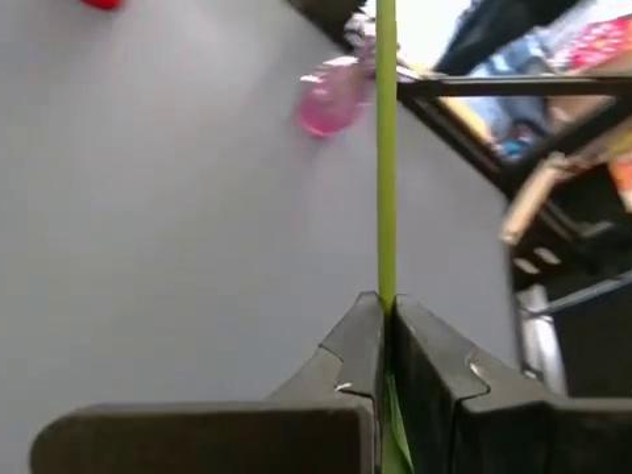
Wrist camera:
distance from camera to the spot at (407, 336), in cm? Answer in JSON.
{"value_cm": 8.2}

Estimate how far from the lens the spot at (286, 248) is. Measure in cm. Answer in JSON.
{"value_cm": 33.3}

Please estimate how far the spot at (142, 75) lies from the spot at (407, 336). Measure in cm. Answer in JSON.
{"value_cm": 31.9}

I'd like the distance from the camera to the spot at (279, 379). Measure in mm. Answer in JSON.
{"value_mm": 276}

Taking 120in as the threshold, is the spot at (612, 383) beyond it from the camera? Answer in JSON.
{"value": false}

